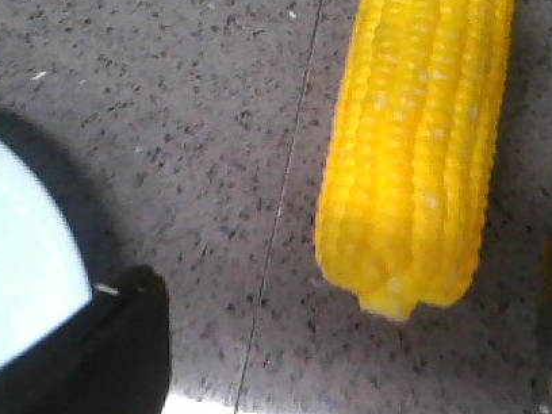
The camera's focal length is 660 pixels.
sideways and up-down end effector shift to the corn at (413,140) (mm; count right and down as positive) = 15, -4
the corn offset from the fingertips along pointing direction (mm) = 71
